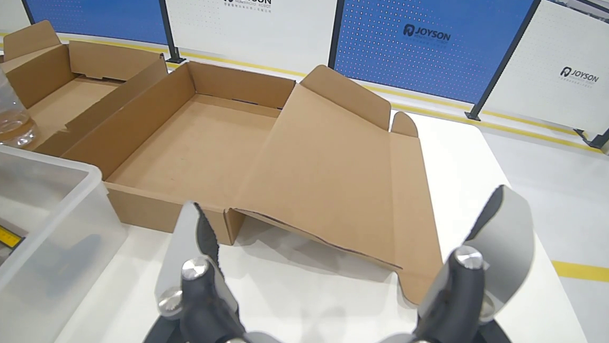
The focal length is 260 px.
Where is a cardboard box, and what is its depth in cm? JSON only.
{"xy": [320, 169], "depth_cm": 35.2}
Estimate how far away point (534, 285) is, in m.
0.326
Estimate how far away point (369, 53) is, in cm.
225.6
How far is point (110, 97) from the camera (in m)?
0.369
